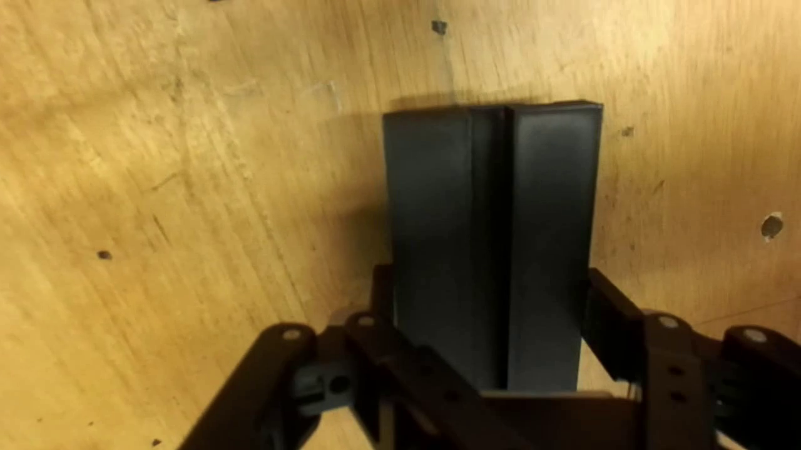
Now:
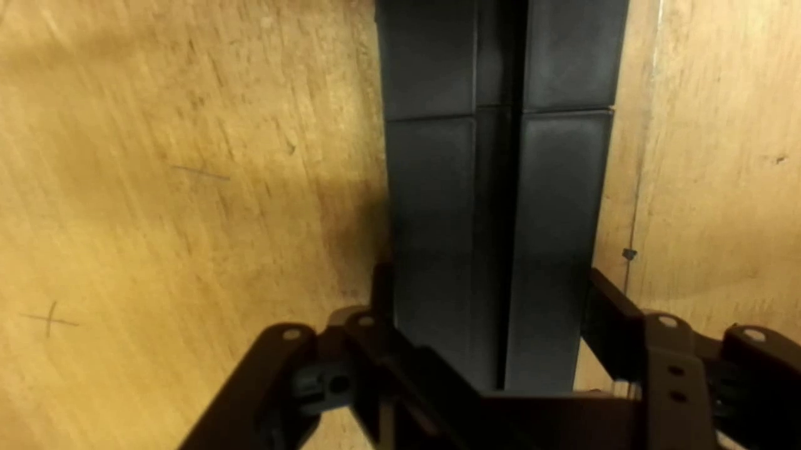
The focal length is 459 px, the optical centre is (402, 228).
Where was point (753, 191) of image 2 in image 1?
out of view
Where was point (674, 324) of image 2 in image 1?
on the gripper
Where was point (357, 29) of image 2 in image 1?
out of view
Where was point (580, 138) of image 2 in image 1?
moved
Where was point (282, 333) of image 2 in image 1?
on the gripper
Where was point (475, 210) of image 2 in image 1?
moved
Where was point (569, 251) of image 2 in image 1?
moved
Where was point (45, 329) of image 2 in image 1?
out of view
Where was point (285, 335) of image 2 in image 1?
on the gripper
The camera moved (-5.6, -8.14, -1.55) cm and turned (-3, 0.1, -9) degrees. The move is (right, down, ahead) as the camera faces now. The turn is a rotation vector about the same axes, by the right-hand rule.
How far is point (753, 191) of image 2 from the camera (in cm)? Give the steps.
In image 1: out of view, so can't triangulate
Depth ≈ 15.2 cm
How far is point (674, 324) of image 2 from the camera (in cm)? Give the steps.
In image 1: it moves with the camera, so can't triangulate
Depth ≈ 12.1 cm
